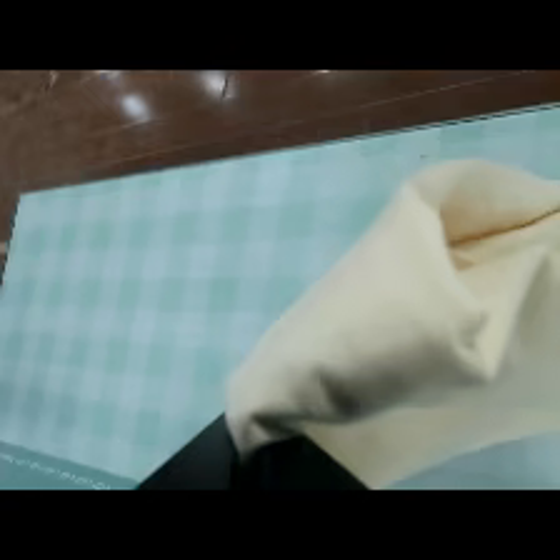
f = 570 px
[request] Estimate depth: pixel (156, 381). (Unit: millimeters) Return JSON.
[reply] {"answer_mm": 669}
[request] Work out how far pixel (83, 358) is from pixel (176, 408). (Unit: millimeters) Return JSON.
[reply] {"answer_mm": 183}
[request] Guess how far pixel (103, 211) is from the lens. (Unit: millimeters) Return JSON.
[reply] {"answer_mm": 787}
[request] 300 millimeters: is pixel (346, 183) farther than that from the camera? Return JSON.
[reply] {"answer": true}
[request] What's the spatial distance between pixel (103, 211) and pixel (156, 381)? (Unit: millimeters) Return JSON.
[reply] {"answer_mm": 265}
